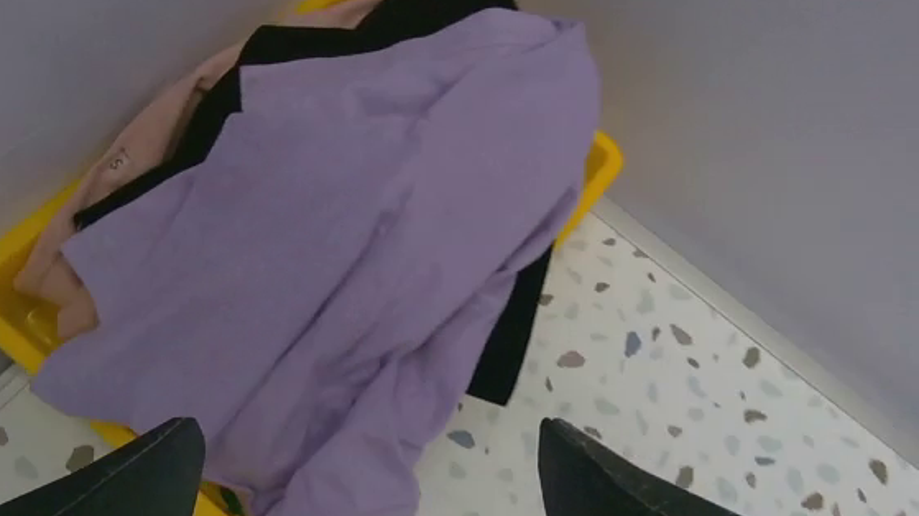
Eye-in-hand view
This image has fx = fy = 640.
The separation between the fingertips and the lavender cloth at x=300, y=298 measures seven inches.
